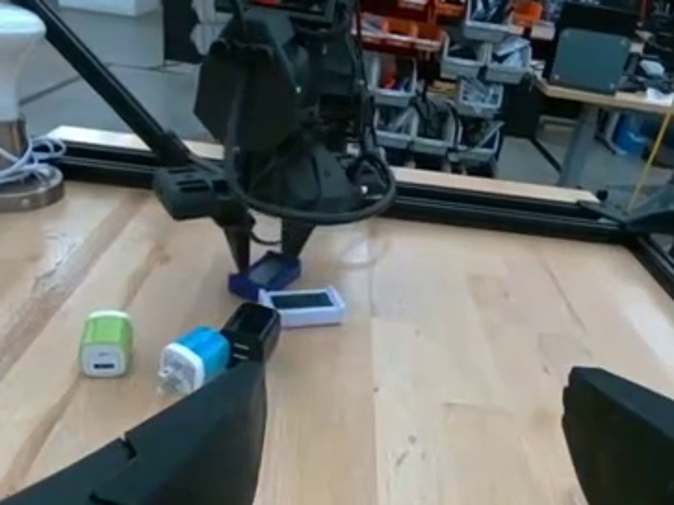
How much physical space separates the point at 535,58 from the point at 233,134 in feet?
7.05

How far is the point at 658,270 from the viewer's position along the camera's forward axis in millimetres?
622

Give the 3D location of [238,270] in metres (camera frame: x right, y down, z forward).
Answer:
(-0.081, 0.015, 0.499)

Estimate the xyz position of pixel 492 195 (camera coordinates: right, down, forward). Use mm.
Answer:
(188, -67, 723)

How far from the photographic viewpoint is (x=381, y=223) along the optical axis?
660mm

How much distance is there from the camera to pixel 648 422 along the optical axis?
7.7 centimetres

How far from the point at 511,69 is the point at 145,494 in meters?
2.25

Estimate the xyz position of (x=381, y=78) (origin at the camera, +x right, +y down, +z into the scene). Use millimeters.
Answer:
(168, -643, 2266)

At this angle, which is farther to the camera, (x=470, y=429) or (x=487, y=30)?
(x=487, y=30)

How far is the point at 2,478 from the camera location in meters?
0.31

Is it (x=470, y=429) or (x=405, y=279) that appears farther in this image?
(x=405, y=279)

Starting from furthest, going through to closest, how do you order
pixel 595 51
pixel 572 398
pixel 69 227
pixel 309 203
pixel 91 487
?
pixel 595 51 > pixel 69 227 > pixel 309 203 > pixel 572 398 > pixel 91 487

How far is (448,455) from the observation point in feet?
1.17

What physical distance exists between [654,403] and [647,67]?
9.614 feet

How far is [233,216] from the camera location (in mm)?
446

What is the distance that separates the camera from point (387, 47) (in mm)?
2198

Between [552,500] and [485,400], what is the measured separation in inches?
3.46

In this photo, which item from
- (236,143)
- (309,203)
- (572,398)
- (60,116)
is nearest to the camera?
(572,398)

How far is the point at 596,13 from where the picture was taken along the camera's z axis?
2.05 meters

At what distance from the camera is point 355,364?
16.95 inches

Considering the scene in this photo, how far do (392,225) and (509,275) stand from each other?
144 mm

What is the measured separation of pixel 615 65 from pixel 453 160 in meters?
0.64

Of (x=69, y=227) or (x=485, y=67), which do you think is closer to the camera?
(x=69, y=227)
